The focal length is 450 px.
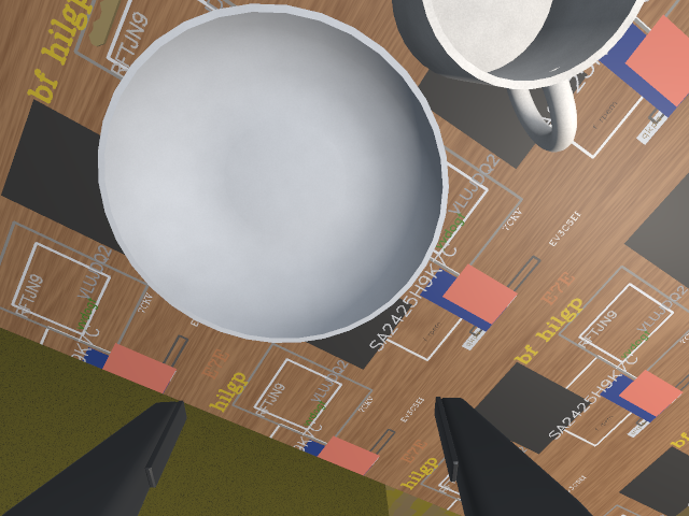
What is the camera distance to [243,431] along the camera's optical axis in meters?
0.770

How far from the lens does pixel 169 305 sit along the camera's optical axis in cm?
29.1

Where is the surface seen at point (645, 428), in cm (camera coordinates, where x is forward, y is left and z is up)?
(34.5, -23.8, -13.4)

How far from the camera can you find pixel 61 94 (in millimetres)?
239

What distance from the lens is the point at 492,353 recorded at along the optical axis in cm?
31.2

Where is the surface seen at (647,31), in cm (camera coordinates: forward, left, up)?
(23.0, -16.0, 12.0)

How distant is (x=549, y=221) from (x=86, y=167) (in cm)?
27.2

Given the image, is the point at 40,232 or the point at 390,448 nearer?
the point at 40,232

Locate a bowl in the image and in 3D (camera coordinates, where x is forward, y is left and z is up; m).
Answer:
[272,173], at (0.254, 0.040, 0.047)

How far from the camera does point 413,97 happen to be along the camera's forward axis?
206 mm

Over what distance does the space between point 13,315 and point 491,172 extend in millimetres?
309

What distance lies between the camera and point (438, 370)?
1.039ft

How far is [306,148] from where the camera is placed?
0.248 m

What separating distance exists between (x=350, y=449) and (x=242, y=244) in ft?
0.607

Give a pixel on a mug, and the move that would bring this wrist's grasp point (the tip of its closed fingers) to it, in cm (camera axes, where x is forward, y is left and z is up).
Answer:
(517,49), offset (11.9, -9.8, 14.5)

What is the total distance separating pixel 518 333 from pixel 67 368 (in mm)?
670

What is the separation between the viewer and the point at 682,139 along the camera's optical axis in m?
0.254
